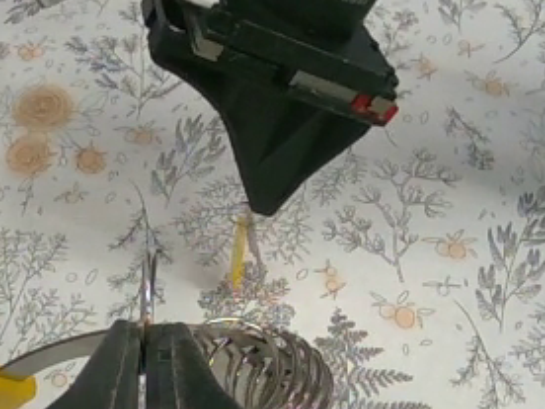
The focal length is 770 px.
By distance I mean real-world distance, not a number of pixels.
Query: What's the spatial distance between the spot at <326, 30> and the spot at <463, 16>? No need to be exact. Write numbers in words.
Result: thirteen inches
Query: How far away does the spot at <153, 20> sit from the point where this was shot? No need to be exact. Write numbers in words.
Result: twelve inches
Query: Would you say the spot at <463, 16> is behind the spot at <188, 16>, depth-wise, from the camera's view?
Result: yep
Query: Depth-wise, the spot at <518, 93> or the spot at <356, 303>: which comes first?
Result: the spot at <356, 303>
